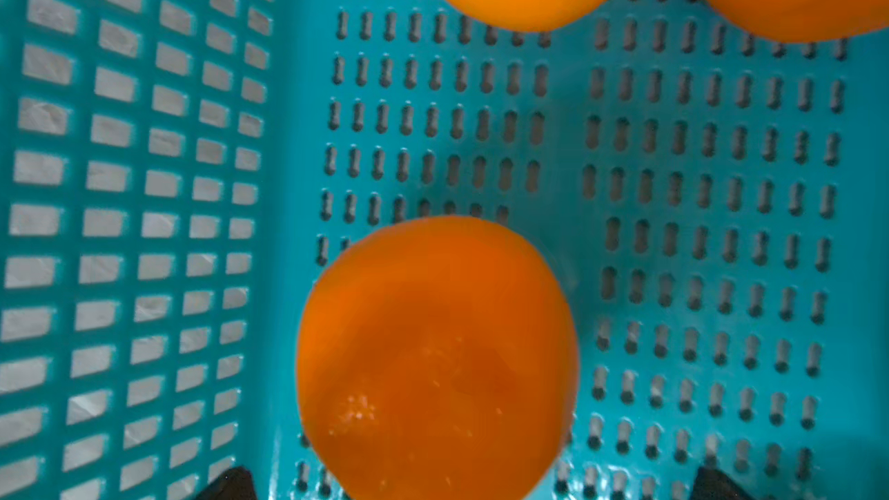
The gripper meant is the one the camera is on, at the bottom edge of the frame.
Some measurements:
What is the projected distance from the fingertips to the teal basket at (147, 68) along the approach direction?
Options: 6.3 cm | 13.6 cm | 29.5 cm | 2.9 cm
6.3 cm
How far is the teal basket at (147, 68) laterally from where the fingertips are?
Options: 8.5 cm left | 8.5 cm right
8.5 cm left
